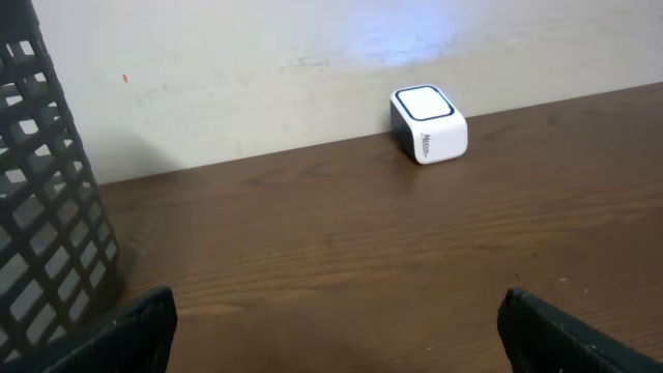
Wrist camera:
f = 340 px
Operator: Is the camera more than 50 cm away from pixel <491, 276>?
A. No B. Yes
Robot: A. No
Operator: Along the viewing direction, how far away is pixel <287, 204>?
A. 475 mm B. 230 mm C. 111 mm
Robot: A. 475 mm
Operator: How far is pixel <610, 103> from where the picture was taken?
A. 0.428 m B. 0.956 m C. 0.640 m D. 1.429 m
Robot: C. 0.640 m
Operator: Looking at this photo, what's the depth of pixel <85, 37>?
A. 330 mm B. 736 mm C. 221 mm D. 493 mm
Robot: D. 493 mm
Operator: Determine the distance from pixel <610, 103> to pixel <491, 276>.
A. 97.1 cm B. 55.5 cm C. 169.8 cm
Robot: B. 55.5 cm
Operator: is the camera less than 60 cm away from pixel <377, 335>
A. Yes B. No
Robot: A. Yes
